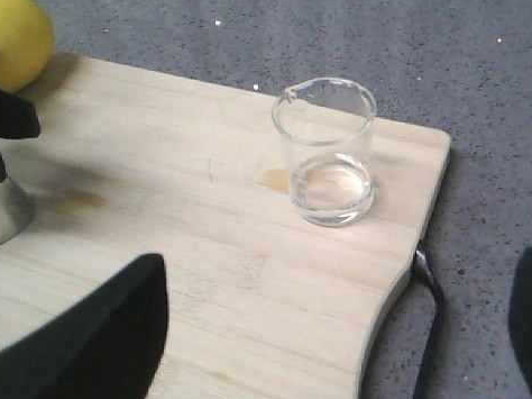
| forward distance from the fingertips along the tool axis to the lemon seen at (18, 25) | 250 mm |
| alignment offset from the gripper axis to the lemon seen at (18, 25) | left 201 mm, then up 17 mm |
